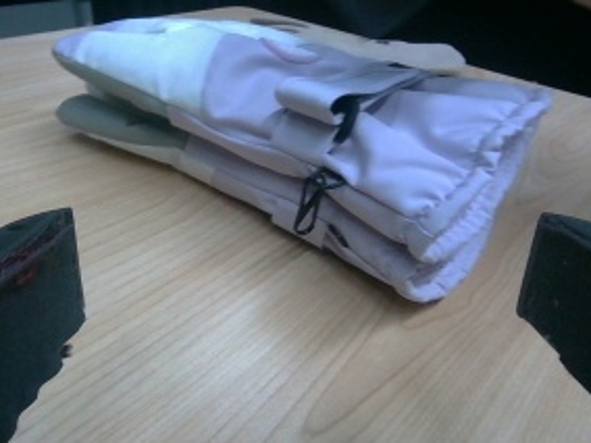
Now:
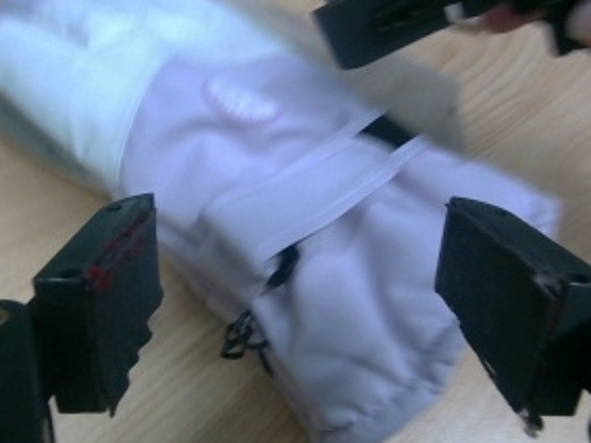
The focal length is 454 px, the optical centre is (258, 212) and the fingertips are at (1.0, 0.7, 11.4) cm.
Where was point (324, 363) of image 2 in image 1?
[395, 171]
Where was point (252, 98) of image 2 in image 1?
[299, 49]
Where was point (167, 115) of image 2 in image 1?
[235, 57]
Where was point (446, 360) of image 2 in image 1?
[494, 149]
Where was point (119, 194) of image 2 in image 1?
[202, 113]
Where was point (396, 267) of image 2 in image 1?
[433, 119]
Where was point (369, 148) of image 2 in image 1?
[396, 68]
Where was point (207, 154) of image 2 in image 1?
[269, 80]
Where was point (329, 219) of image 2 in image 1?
[379, 88]
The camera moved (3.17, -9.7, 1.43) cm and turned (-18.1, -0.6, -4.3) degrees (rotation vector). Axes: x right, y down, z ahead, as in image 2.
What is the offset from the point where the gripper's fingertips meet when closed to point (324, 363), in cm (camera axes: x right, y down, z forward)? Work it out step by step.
Same point in image 1: (395, 171)
Lens distortion: small
With the camera's turn undone = (395, 171) rotated by (18.1, 0.6, 4.3) degrees = (420, 29)
Shift in y = 29 - 363 = -334 px
Pixels from centre = 29 - 212 = -183 px
Depth = (focal length × move down - pixels from centre × move ahead) / shift = (454 × (-9.7) - (-183) × 1.43) / (-334) = (-4403.8 - (-261.69)) / (-334) = -4142.11 / (-334) = 12.4 cm
Right of the camera = (x - centre x) × depth / focal length = (324 - 258) × 12.4 / 454 = 1.8 cm
Down from the camera = (y - centre y) × depth / focal length = (363 - 212) × 12.4 / 454 = 4.1 cm
Offset = (right, down, depth) - fingertips = (1.8, 4.1, 12.4) - (1.0, 0.7, 11.4) = (0.8, 3.4, 1.0) cm
If I closed now, would that point be between the fingertips? no
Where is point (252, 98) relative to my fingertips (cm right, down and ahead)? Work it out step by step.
Same point in image 1: (299, 49)
Lens distortion: small
With the camera's turn undone = (299, 49) rotated by (18.1, 0.6, 4.3) degrees = (333, -136)
Shift in y = -136 - 98 = -234 px
Pixels from centre = -136 - 212 = -348 px
Depth = (focal length × move down - pixels from centre × move ahead) / shift = (454 × (-9.7) - (-348) × 1.43) / (-234) = (-4403.8 - (-497.64)) / (-234) = -3906.16 / (-234) = 16.7 cm
Right of the camera = (x - centre x) × depth / focal length = (252 - 258) × 16.7 / 454 = -0.2 cm
Down from the camera = (y - centre y) × depth / focal length = (98 - 212) × 16.7 / 454 = -4.2 cm
Offset = (right, down, depth) - fingertips = (-0.2, -4.2, 16.7) - (1.0, 0.7, 11.4) = (-1.2, -4.9, 5.3) cm
If I closed now, would that point be between the fingertips? no
